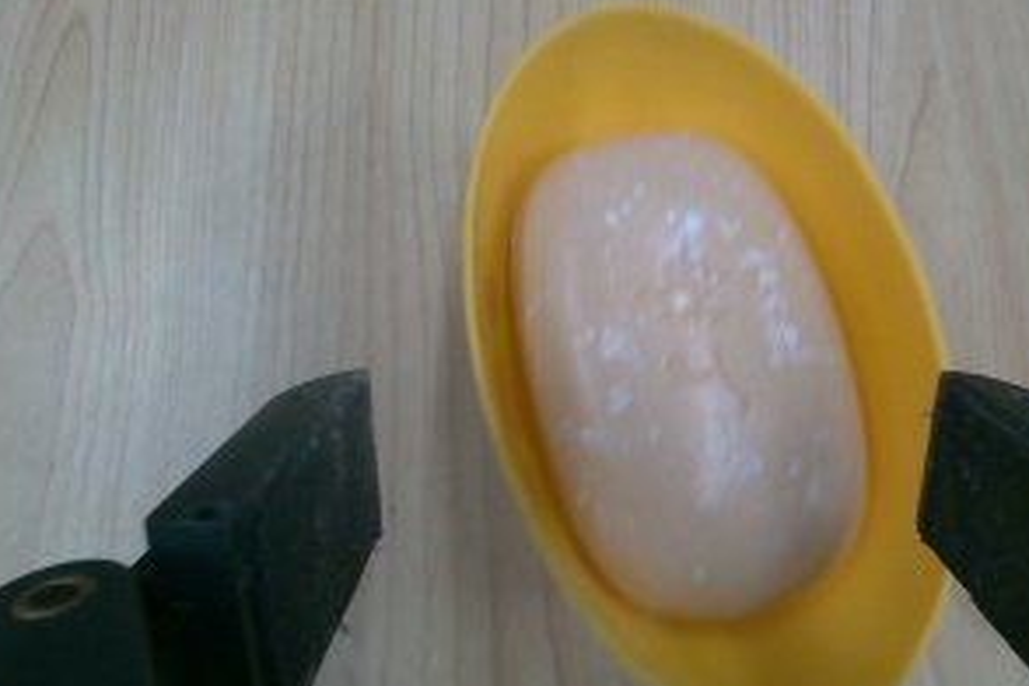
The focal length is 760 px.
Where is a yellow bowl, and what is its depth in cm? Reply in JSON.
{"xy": [785, 673], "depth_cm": 12.3}
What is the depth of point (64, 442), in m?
0.176
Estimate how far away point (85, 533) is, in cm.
17.1
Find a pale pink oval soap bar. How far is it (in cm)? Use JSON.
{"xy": [687, 355], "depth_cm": 12.8}
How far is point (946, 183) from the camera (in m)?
0.196
